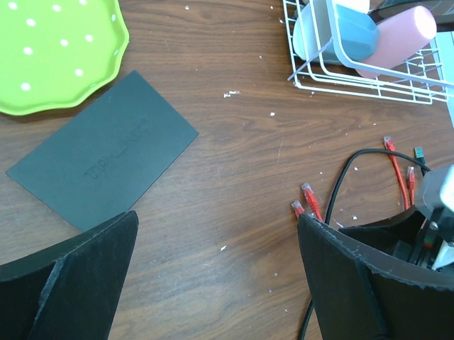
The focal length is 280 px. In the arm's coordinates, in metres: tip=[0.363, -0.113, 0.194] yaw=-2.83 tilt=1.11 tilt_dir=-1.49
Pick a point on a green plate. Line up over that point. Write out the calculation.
Green plate: pixel (64, 46)
Spot straight below the gripper: (153, 225)
Gap right in the picture ≈ -0.106 m
Gap up in the picture ≈ 0.182 m
Picture right, in the arm's axes = (cos(yaw), sin(yaw)) = (cos(-2.83), sin(-2.83)) = (-0.952, -0.307)
Picture up, in the arm's axes = (-sin(yaw), cos(yaw)) = (0.307, -0.952)
Move = gap right * picture right + gap up * picture up = -0.106 * (-0.952, -0.307) + 0.182 * (0.307, -0.952) = (0.157, -0.141) m
Goal = tip + move = (0.363, -0.113) + (0.157, -0.141) = (0.520, -0.254) m
Length of the move = sqrt(0.157^2 + (-0.141)^2) = 0.211 m
Lined up before moving (within 0.02 m)? 0.211 >= 0.02, so no
